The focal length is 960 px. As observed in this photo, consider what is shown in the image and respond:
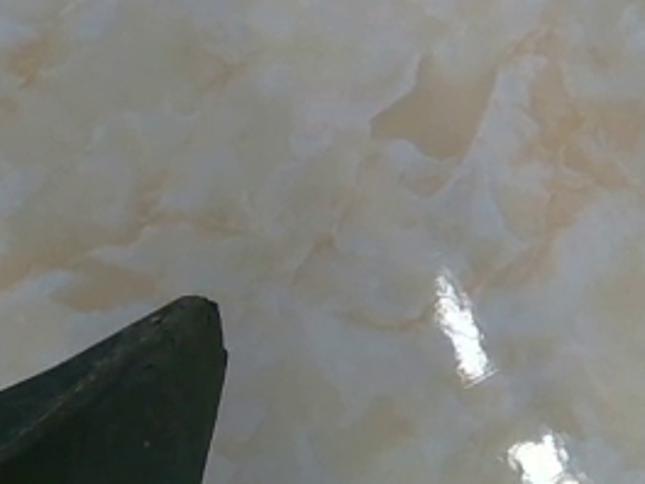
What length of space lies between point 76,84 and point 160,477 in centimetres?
19.8

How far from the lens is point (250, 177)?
0.973 ft

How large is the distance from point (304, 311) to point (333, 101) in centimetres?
6.5

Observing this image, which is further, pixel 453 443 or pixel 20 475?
pixel 453 443

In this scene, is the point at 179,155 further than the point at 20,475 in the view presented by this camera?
Yes

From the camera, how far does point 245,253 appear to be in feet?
0.97

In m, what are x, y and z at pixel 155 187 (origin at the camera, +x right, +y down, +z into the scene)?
(-0.049, -0.017, 0.299)

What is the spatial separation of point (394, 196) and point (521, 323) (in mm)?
55

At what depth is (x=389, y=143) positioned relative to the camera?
294 mm

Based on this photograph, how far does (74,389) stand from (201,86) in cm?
20.0

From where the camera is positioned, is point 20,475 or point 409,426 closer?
point 20,475

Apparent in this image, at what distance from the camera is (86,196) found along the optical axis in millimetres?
300

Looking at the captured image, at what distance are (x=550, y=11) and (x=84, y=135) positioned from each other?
0.15m

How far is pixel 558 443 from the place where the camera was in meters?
0.29

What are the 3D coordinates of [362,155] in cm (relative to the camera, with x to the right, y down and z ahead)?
(1.3, -2.7, 29.5)

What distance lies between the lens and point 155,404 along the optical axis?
0.13 metres

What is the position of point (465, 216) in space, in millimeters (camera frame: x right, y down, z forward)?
(44, -8, 291)

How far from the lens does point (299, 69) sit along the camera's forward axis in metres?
0.30

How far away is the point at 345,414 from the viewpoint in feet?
0.95

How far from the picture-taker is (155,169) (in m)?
0.30

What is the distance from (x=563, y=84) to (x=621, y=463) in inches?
4.66
